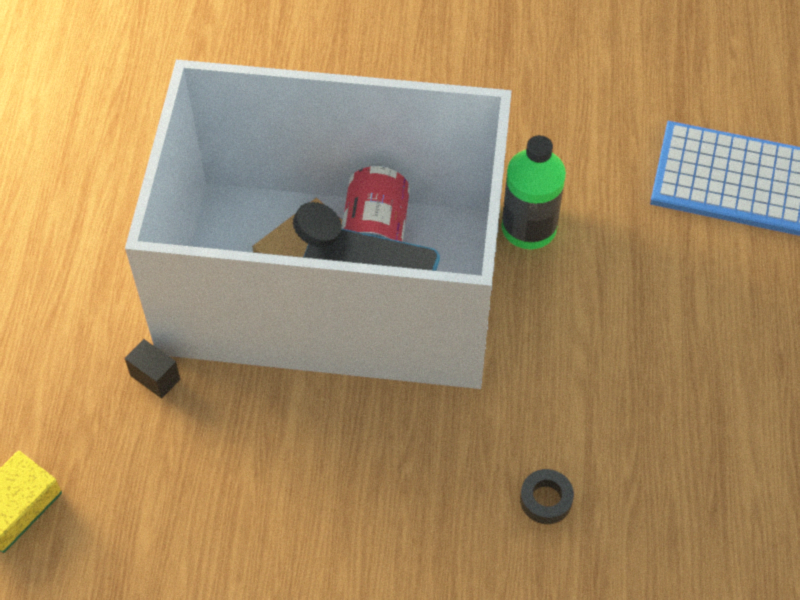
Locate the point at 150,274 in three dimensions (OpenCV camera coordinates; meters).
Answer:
(-0.265, -0.027, 1.500)

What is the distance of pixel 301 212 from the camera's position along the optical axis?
159.9 cm

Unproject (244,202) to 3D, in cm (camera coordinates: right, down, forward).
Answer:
(-19.4, -12.1, 176.2)

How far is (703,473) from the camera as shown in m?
1.567

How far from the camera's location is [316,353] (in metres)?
1.601

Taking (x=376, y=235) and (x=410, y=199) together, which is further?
(x=410, y=199)

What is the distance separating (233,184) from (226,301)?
28.5 centimetres

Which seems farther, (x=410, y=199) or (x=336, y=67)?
(x=336, y=67)

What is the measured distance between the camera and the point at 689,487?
155.8 cm

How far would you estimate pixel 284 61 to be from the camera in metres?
1.889

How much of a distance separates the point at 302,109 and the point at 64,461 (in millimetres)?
481

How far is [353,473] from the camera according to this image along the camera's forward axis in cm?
156.8

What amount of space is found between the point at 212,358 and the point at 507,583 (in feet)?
1.406

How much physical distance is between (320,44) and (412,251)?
17.67 inches

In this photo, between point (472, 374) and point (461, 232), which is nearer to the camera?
point (472, 374)

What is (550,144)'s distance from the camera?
1.611 m

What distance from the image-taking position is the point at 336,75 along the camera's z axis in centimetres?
158.7

